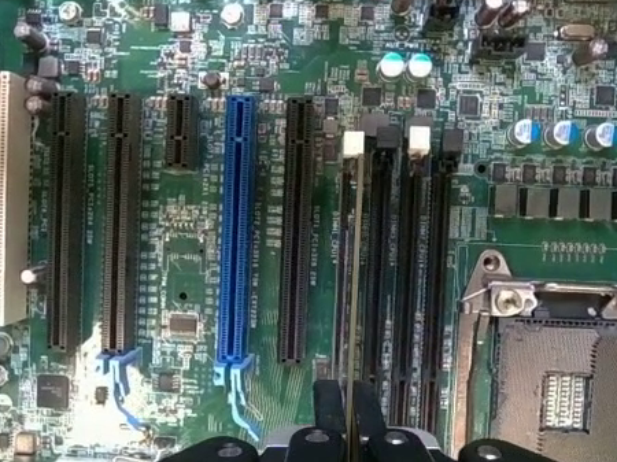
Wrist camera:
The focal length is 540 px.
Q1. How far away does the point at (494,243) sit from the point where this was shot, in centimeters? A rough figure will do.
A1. Maybe 19 cm.

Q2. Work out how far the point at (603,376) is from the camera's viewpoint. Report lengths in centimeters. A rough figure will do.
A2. It's roughly 18 cm from the lens.

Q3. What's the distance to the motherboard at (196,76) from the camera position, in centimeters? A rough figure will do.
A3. 19 cm, roughly.

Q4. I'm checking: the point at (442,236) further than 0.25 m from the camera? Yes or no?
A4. no

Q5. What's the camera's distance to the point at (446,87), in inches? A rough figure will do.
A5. It's 7 in away.

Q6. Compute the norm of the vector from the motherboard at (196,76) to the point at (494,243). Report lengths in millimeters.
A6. roughly 119 mm

